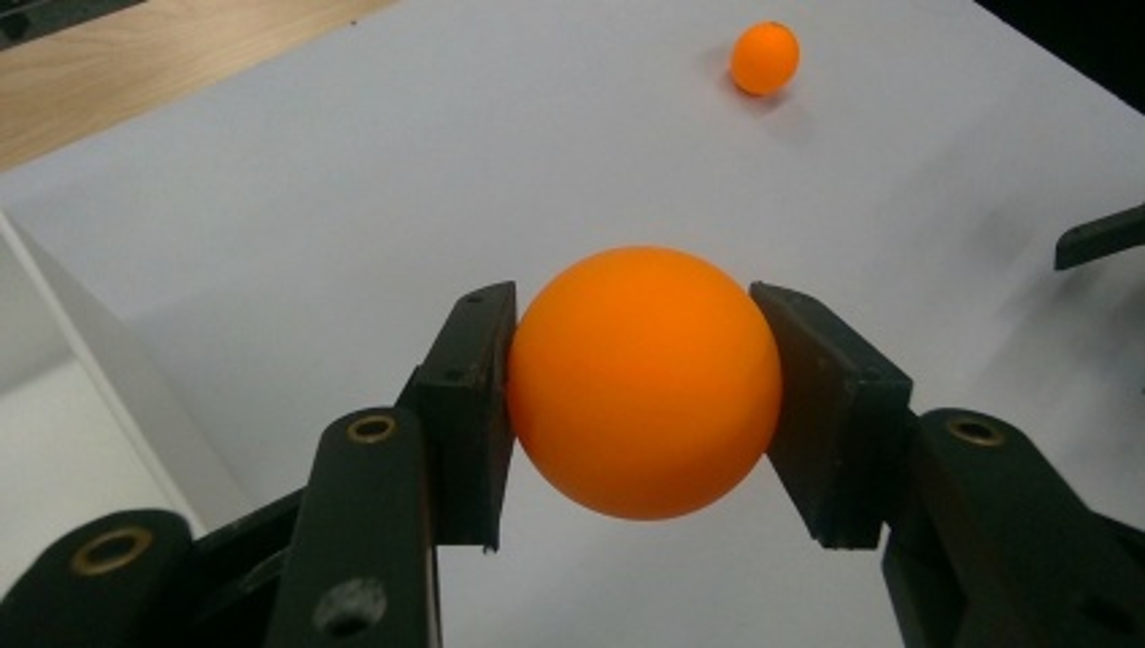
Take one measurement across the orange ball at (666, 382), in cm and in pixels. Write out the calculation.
Actual span ≈ 4.0 cm
Opposite edges: (509, 382), (779, 382)
Apparent span = 779 - 509 = 270 px
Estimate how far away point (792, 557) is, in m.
0.249
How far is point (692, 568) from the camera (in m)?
0.242
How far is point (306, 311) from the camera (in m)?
0.266
